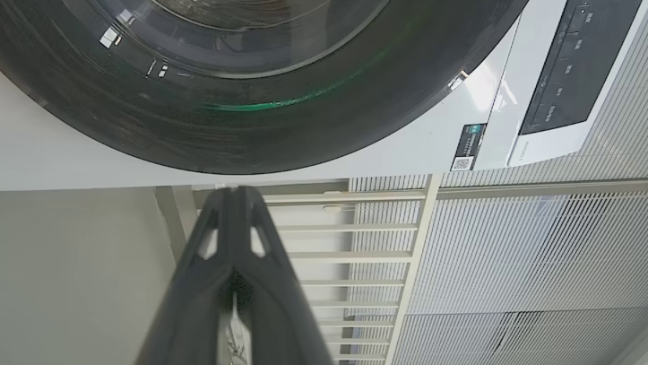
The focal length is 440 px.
- Where along the depth axis is the surface at x=64, y=138, counting from the camera? Tell me briefly.
- Approximately 41 centimetres.
- Where along the depth axis is the surface at x=13, y=160, counting from the camera? Tell me briefly.
- Approximately 42 centimetres.
- Where along the depth axis is the surface at x=47, y=137, counting from the camera? Tell me briefly.
- Approximately 41 centimetres.
